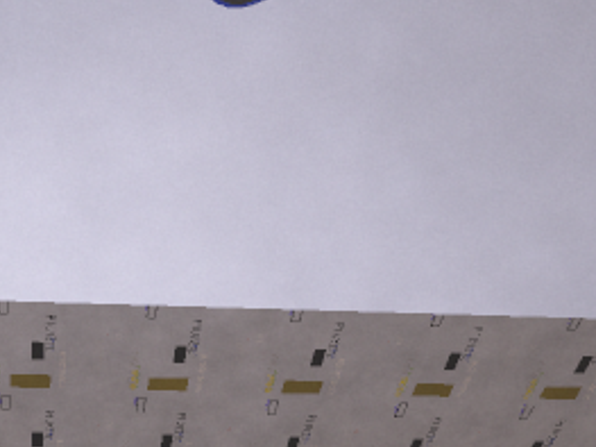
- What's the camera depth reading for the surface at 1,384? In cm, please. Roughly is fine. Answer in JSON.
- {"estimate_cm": 148}
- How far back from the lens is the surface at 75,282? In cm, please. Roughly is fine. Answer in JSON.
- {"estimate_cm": 34}
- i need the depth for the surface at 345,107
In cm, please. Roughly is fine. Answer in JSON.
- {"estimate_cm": 31}
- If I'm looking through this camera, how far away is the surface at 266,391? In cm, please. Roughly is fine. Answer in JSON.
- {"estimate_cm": 158}
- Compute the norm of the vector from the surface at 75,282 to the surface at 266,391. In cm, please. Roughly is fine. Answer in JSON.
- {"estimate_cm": 126}
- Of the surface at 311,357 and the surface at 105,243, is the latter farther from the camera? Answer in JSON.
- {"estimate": false}
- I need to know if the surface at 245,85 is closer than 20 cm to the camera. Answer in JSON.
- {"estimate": false}
